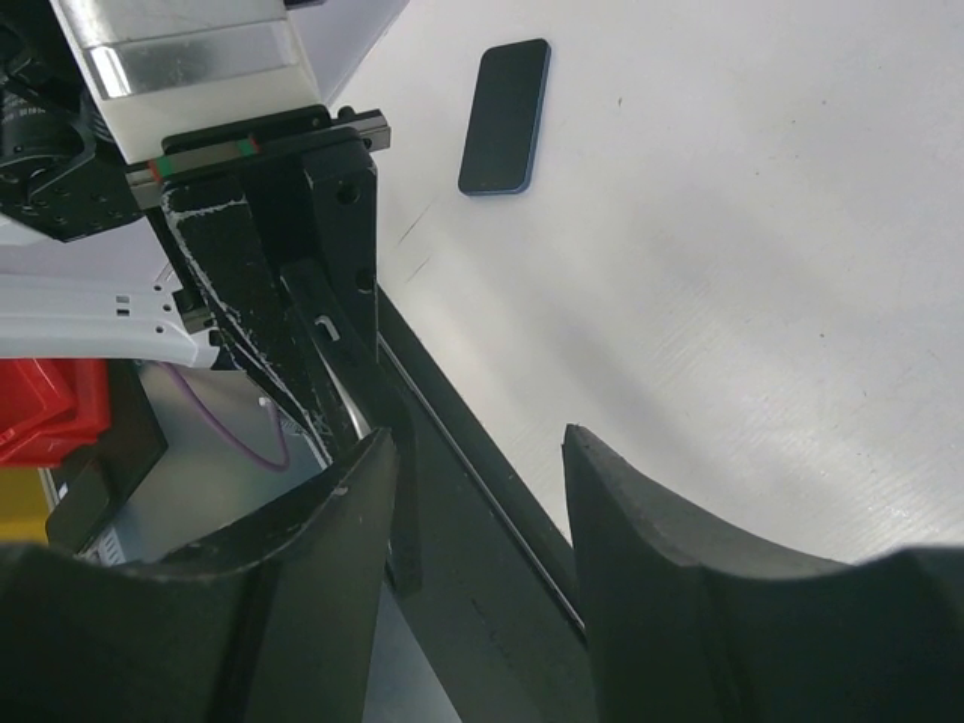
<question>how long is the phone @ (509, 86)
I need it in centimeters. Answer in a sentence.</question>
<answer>At full length, the phone @ (509, 86) measures close to 14.2 centimeters.</answer>
